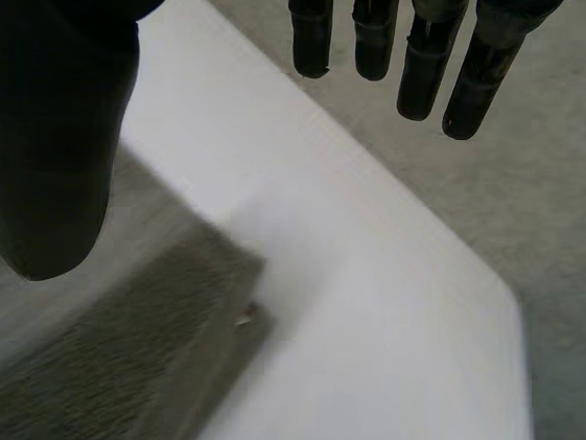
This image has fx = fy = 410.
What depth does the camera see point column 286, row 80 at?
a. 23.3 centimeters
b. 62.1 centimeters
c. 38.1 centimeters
b
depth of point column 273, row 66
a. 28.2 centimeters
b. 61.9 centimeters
b
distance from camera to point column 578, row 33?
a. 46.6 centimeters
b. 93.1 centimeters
a
